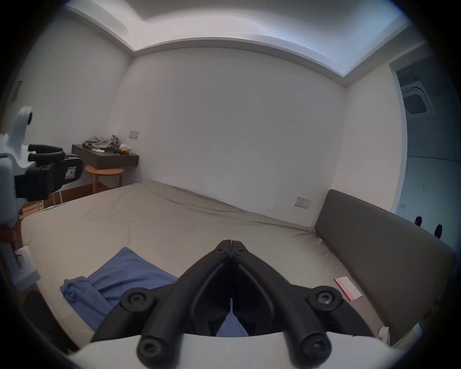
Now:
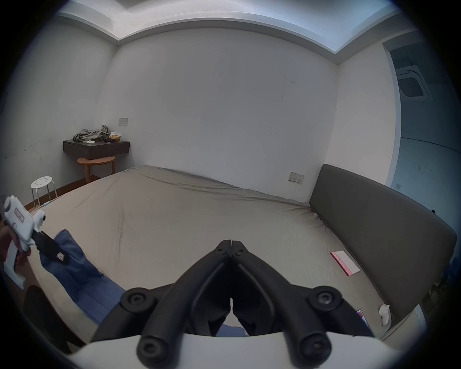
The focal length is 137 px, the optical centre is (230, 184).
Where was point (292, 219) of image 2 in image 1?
[297, 245]
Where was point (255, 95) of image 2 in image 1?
[266, 119]
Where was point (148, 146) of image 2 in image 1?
[158, 163]
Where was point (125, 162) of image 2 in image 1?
[133, 175]
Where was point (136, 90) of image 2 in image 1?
[148, 105]
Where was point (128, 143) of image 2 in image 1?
[137, 156]
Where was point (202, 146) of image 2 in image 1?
[211, 167]
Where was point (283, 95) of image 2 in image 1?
[293, 120]
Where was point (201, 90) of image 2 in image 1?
[213, 111]
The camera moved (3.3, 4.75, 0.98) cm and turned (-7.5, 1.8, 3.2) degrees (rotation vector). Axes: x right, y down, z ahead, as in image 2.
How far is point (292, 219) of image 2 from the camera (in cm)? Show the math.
Same point in image 1: (297, 245)
Lens distortion: too large to triangulate
Depth ≈ 97.9 cm
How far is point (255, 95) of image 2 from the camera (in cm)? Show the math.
Same point in image 1: (266, 119)
Lens distortion: too large to triangulate
Depth ≈ 114.7 cm
